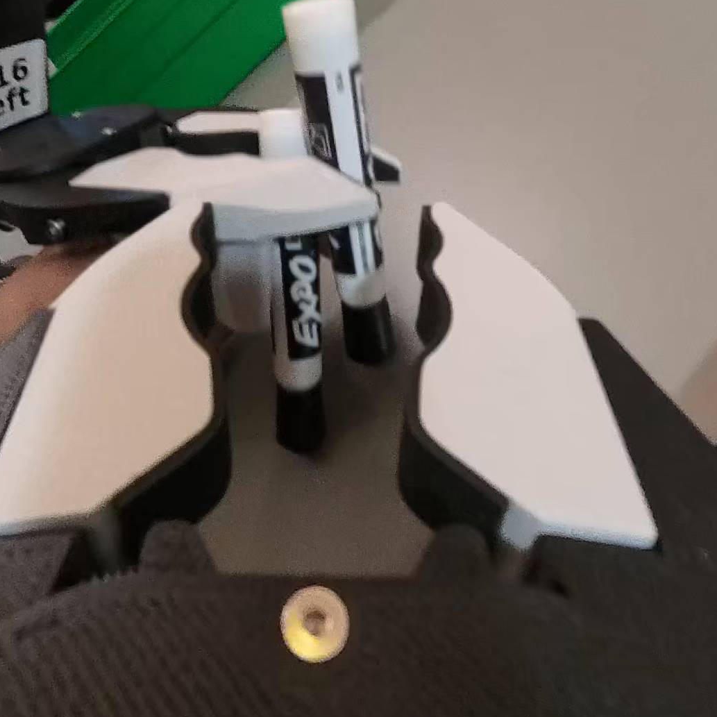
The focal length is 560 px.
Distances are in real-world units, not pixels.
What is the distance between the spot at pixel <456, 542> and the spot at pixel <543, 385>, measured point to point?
About 29 millimeters.

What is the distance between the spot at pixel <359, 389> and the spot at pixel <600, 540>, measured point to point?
About 150 millimeters.

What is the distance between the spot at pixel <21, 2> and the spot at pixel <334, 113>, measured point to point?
About 130 millimeters.

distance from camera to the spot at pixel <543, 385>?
About 85 millimeters.

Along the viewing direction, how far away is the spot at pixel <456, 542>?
About 67 millimeters.

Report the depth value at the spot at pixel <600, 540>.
About 70 millimeters.

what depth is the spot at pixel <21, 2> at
About 166 millimeters.

